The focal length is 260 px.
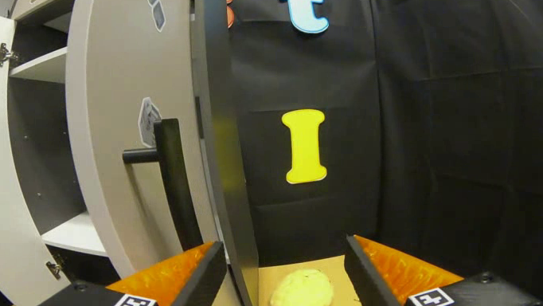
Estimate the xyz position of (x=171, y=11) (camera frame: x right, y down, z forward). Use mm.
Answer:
(-112, -172, 225)

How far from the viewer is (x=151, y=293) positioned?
0.280 feet

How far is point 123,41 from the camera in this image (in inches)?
5.25

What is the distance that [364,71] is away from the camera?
956 millimetres

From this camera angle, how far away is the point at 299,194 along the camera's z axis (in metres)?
1.001

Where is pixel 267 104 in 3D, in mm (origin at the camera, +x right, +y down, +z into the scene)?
(-17, -201, 927)

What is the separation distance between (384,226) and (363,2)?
1.163 metres

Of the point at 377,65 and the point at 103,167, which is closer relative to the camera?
the point at 103,167

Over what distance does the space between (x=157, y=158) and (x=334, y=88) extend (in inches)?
35.87

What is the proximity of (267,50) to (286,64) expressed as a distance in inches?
3.71

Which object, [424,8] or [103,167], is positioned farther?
[424,8]

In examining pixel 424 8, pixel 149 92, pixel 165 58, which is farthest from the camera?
pixel 424 8

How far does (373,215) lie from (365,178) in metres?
0.213

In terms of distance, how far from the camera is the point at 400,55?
2.699 ft

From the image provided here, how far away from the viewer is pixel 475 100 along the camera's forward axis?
0.557 m

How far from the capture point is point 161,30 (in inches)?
7.96

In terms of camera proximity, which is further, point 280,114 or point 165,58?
point 280,114

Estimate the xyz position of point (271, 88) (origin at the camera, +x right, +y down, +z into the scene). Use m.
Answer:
(0.001, -0.272, 0.918)

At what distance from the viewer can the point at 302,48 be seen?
35.72 inches

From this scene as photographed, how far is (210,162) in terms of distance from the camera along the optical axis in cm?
33.9

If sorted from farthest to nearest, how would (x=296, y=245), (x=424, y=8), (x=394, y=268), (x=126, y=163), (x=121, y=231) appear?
(x=296, y=245), (x=424, y=8), (x=126, y=163), (x=121, y=231), (x=394, y=268)

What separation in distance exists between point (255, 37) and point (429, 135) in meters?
0.760

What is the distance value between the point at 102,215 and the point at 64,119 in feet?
2.258
